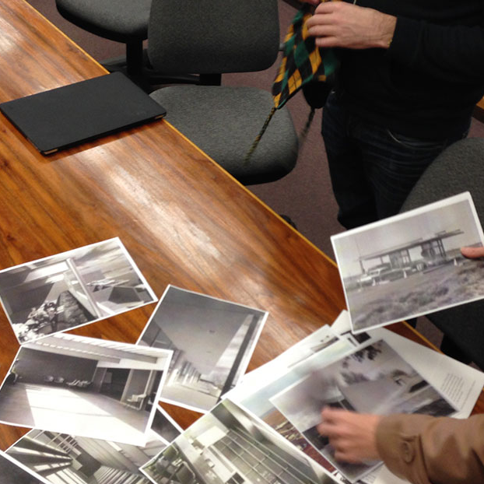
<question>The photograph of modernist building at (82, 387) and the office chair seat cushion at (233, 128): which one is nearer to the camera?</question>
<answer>photograph of modernist building</answer>
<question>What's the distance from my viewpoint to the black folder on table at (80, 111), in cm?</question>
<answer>244.9</answer>
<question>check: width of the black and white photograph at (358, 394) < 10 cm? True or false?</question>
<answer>false</answer>
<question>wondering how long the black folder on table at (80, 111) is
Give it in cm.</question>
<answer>31.8</answer>
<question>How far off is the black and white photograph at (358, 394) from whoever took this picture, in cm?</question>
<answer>189.6</answer>
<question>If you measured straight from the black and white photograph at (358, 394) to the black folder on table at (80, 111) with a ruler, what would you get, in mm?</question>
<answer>935</answer>
